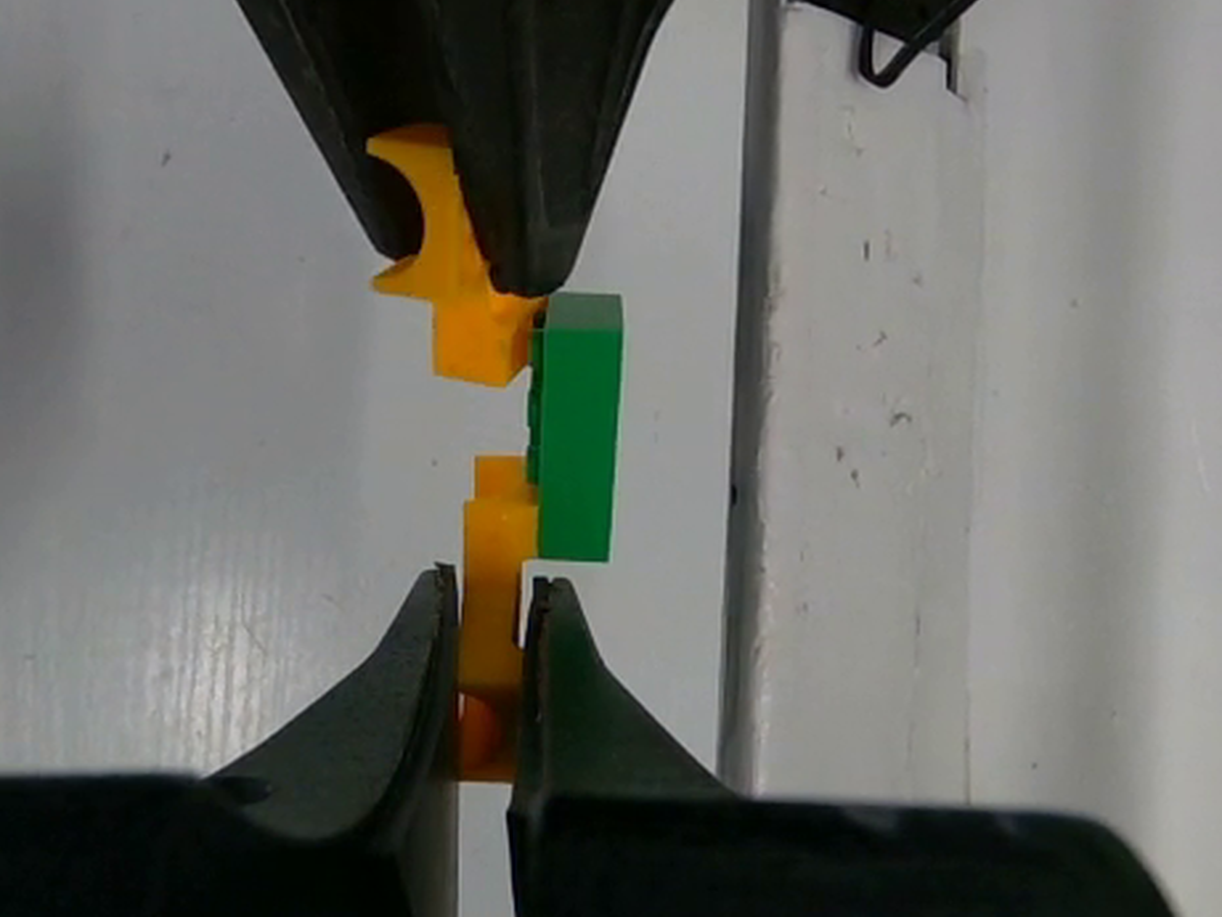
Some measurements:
How long is the green lego at [581, 332] in actual size? No need to be exact.
3 centimeters

Judging by the image, how wide do you think the green lego at [581, 332] is? No need to be exact.
1 centimeter

I'd like the distance from the camera to the green lego at [581, 332]. No need to be exact.
12 centimeters

